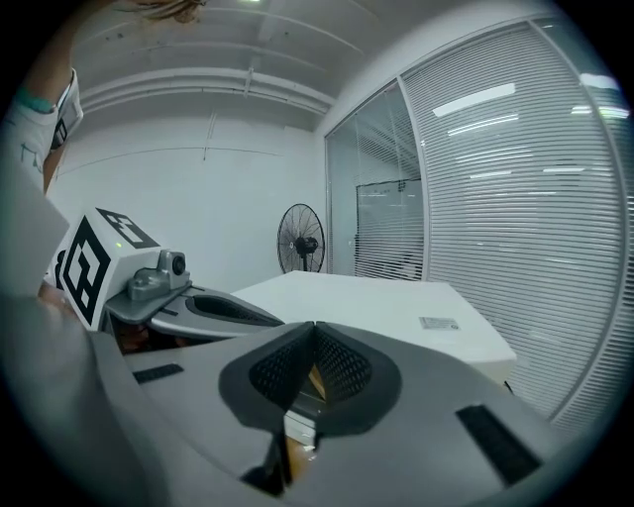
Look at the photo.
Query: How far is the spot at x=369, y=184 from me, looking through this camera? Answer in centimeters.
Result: 119.5 cm
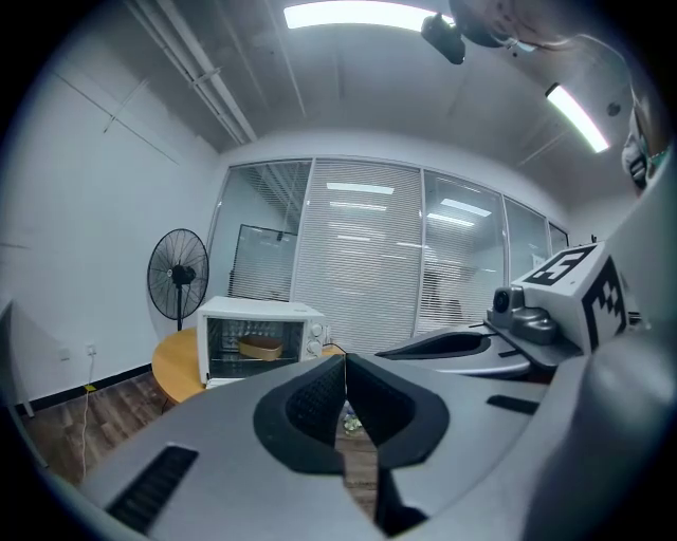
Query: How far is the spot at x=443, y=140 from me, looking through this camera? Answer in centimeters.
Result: 135.6 cm
